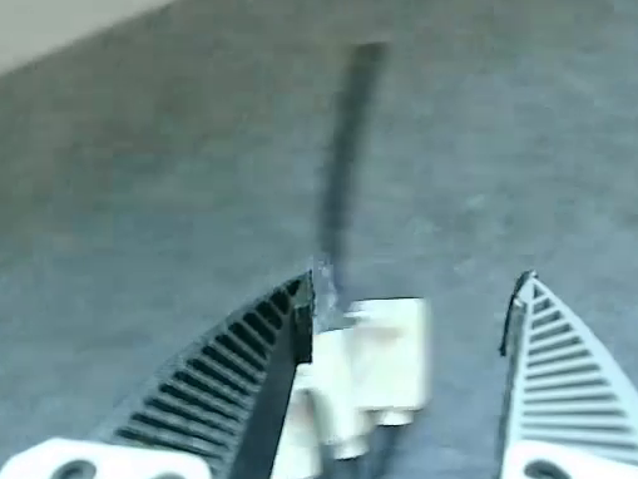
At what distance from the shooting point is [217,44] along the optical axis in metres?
0.358

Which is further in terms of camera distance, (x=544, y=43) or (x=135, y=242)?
(x=135, y=242)

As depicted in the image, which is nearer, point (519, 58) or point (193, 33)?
point (519, 58)

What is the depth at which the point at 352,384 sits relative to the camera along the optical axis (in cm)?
26.2

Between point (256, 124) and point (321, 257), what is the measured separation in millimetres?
92

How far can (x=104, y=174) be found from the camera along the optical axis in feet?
1.225

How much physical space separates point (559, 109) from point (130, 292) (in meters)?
0.261

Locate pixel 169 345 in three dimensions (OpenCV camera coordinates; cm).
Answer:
(-8.6, 6.1, 33.2)

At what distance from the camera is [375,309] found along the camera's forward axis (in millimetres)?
279

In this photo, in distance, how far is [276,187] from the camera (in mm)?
322

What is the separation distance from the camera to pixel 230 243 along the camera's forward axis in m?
0.328

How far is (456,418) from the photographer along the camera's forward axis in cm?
26.5

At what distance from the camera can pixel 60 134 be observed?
15.55 inches

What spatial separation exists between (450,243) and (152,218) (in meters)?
0.184

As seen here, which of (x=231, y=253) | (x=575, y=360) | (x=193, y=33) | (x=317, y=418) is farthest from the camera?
(x=193, y=33)

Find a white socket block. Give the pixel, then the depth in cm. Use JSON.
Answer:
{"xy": [371, 357], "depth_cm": 26.5}

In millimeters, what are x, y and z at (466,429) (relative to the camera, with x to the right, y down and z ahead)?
(68, 87, 263)

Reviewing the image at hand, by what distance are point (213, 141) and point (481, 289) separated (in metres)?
0.181
